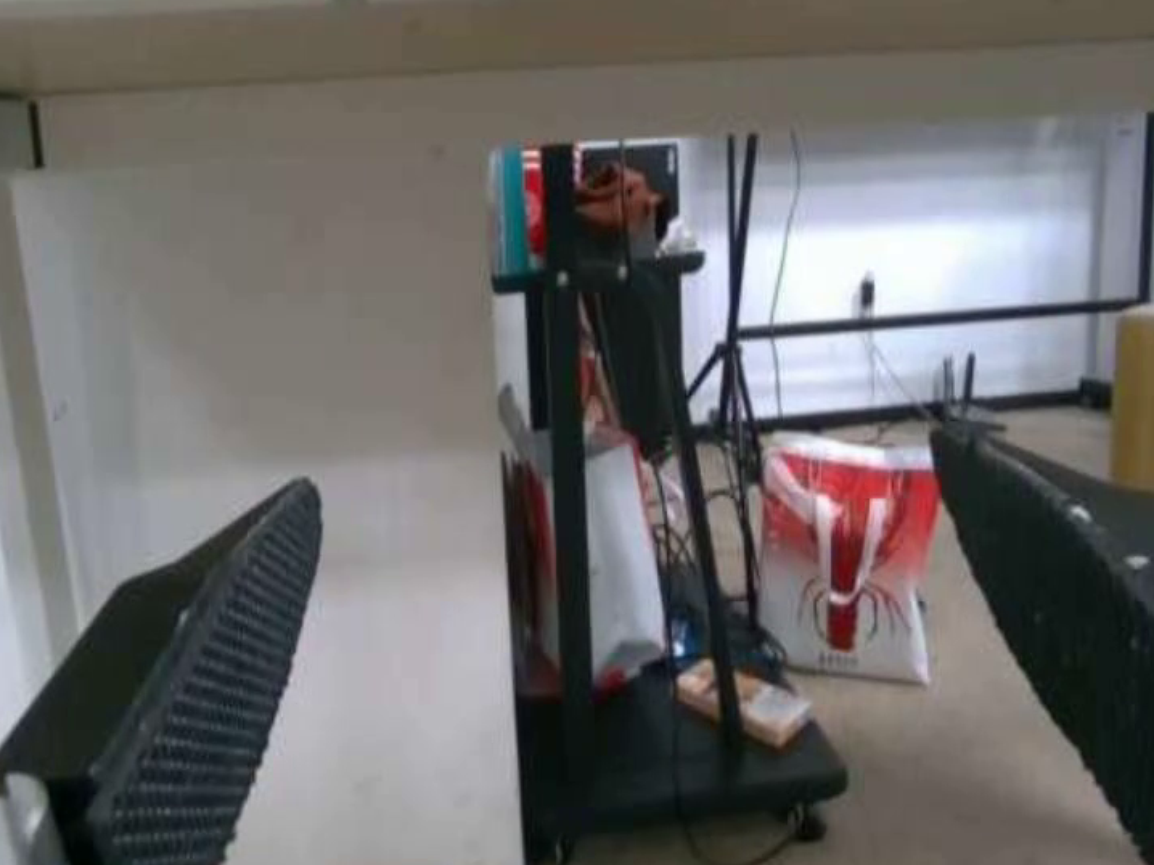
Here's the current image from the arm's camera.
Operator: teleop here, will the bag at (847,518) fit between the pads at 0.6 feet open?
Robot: no
